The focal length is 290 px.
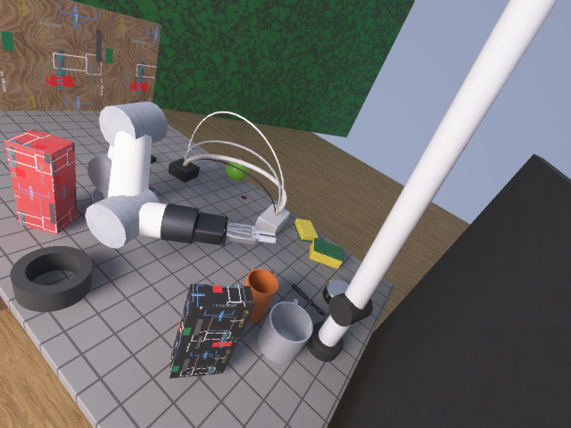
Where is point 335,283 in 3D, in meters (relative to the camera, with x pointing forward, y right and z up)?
(0.762, 0.133, -0.185)

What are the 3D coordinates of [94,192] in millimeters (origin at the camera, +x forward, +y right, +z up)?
(714, -474, 54)

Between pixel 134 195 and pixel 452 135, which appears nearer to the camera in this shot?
pixel 452 135

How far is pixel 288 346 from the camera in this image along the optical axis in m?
0.535

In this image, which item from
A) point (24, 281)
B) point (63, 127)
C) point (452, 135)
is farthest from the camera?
point (63, 127)

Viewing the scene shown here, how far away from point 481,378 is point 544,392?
0.280 ft

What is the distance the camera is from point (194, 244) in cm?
74.1

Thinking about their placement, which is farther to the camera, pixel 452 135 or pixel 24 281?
pixel 24 281

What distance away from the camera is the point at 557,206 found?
378 millimetres

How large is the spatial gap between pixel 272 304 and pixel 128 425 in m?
0.341

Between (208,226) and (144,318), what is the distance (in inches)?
8.15

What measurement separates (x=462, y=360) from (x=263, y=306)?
1.185 feet

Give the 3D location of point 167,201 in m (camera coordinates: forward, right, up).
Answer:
(0.843, -0.346, 0.038)

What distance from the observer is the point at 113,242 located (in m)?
0.533

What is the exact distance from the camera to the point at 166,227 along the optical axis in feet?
1.796

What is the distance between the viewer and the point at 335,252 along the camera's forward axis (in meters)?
0.868

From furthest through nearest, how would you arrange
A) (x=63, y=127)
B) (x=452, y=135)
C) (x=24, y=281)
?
(x=63, y=127) → (x=24, y=281) → (x=452, y=135)

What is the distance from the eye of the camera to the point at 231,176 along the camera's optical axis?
41.09 inches

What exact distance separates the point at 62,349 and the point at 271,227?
21.36 inches

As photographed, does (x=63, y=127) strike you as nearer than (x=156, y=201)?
No

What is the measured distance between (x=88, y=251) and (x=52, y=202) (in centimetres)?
11.8

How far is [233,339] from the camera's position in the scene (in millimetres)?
452

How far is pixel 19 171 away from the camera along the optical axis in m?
0.539
